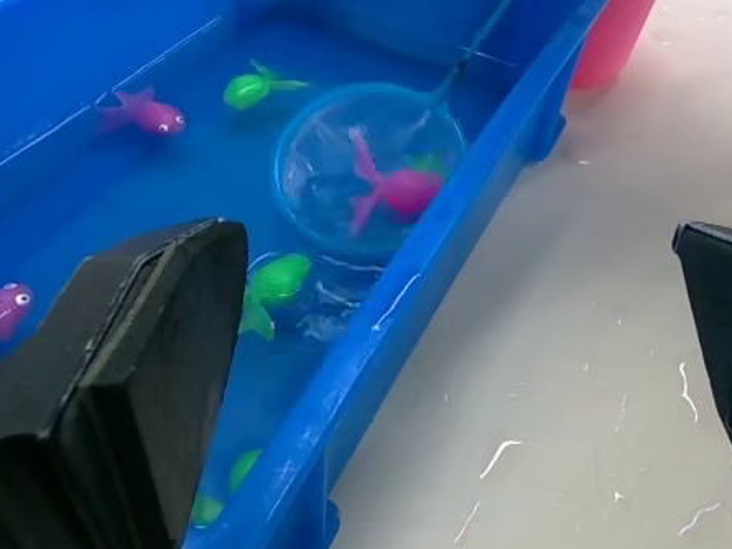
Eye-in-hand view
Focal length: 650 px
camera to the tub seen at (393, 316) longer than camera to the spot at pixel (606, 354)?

No.

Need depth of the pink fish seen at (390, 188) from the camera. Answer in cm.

25.2 centimeters.

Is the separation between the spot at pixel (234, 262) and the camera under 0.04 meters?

No.

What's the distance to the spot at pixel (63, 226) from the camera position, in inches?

10.0 inches.

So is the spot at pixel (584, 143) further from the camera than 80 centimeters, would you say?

No.

